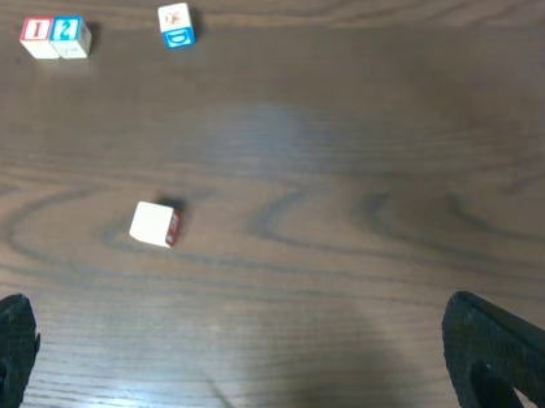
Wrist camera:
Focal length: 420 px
In this image, is the cube at (154, 228) narrower than 3.4 inches? Answer: yes
How far into the scene is the cube at (154, 228), counting from the camera? Round it. Answer: It's 14 inches away.
